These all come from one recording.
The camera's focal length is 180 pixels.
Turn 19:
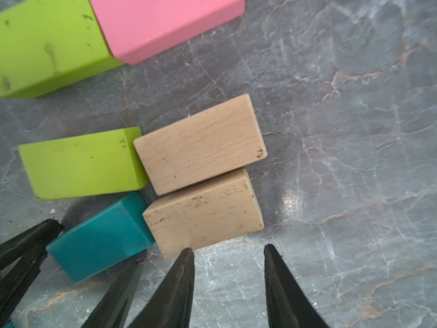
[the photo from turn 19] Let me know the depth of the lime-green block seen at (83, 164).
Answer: around 3.7 inches
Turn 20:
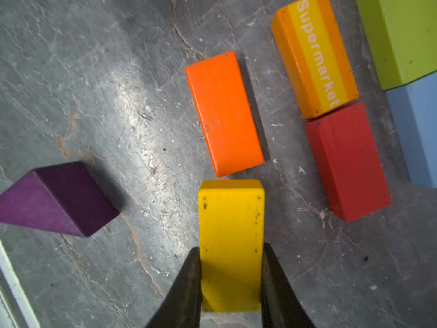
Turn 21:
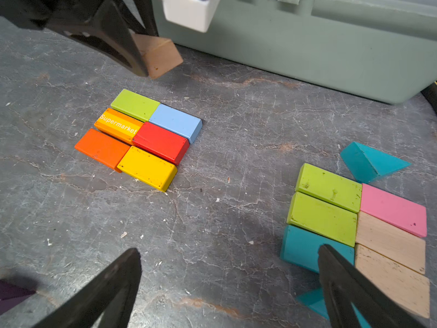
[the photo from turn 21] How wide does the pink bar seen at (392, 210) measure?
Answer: around 1.2 inches
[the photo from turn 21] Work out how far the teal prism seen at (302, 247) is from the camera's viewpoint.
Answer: around 6.6 inches
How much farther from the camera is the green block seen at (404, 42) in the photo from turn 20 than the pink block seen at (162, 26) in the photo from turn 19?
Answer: 0.8 inches
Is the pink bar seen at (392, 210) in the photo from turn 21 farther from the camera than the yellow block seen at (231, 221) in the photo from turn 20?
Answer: yes
